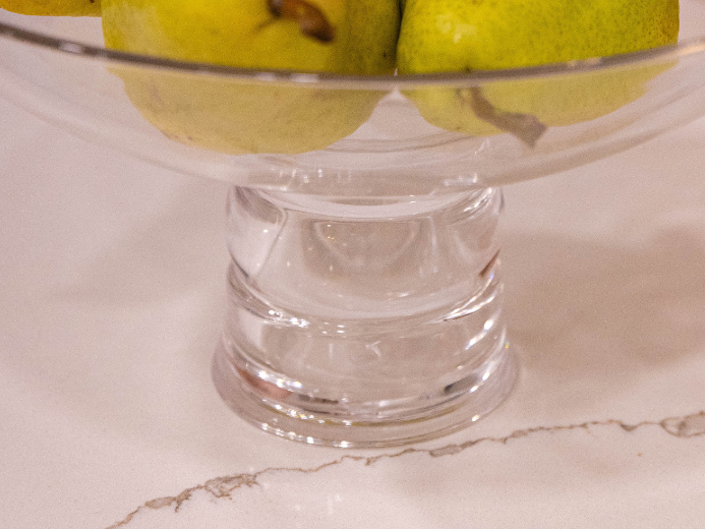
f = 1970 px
i need the depth for the glass pedestal stand at (362, 316)
(A) 291 millimeters
(B) 540 millimeters
B
how far the bowl base at (361, 417) from pixel (610, 250)
(A) 116 millimeters
(B) 190 millimeters
A
Given the bowl base at (361, 417) and the pear with brown blemish at (249, 9), return the one farther from the camera.
(A) the bowl base
(B) the pear with brown blemish
A
Range to pixel (497, 128)?
(A) 459 millimeters
(B) 723 millimeters
A
From this vantage point, how far off is pixel (590, 10)?
(A) 136 millimeters
(B) 208 millimeters
(C) 316 millimeters
(D) 480 millimeters
D
Let me know whether pixel (232, 25) is farther from the camera than 300 millimeters.
(A) Yes
(B) No
A
What distance separates pixel (610, 250) from the camera?
(A) 304 millimeters
(B) 621 millimeters
(C) 1271 millimeters
B
